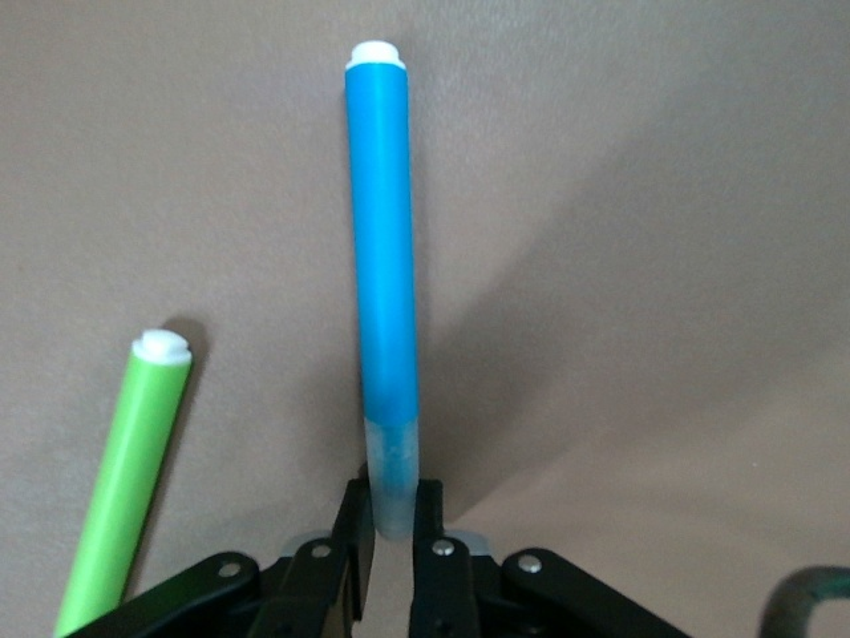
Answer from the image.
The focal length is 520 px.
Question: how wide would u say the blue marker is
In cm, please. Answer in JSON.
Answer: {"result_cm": 1.4}

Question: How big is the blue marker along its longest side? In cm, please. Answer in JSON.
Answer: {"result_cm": 13.1}

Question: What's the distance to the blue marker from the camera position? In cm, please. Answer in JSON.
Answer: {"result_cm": 11.4}

